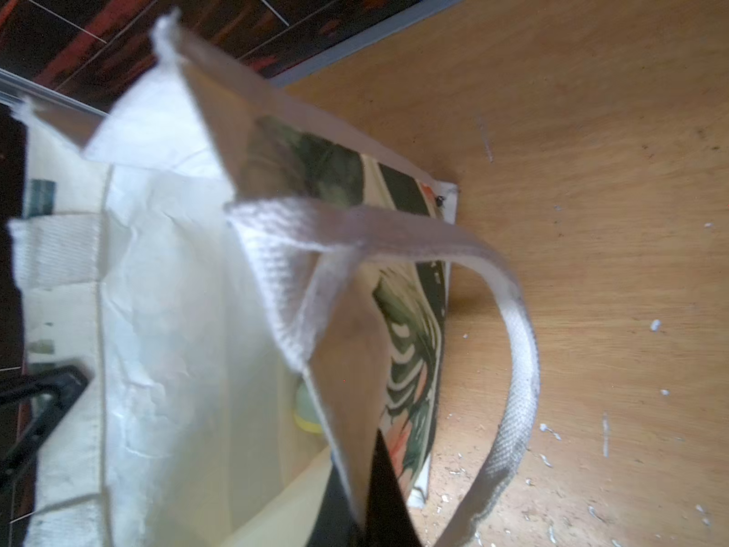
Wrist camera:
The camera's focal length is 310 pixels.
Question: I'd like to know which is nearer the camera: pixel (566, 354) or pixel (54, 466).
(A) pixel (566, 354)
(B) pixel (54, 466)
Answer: (B)

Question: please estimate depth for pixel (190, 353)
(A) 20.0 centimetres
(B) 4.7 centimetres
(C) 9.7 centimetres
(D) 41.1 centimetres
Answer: (A)

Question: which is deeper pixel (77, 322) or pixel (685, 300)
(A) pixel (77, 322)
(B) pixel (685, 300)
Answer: (B)

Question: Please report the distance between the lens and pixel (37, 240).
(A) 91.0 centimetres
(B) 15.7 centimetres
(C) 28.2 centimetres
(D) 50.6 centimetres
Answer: (B)

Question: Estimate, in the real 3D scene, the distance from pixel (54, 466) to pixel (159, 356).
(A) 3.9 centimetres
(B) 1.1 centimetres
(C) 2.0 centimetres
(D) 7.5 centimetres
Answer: (D)

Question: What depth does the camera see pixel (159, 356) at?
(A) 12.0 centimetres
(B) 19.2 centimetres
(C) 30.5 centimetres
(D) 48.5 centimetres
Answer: (B)

